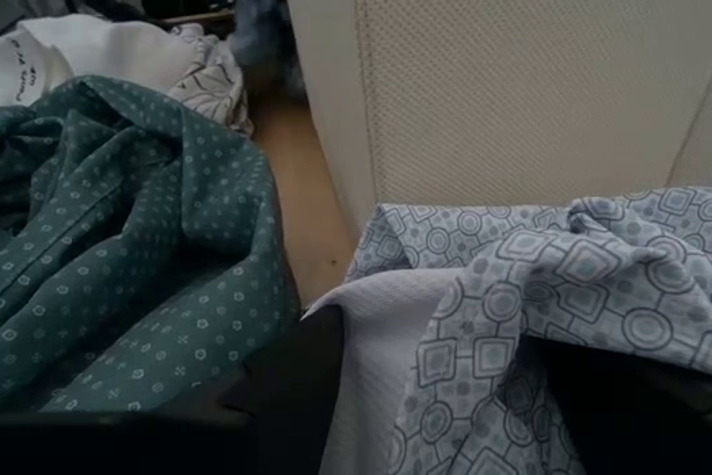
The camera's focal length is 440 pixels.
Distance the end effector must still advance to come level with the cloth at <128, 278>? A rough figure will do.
0.07m forward.
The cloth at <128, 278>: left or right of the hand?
Going by the photo, left.
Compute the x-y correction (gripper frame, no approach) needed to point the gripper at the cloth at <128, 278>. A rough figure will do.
Move 0.13m left and 0.02m down.
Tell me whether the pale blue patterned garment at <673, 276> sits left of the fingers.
no
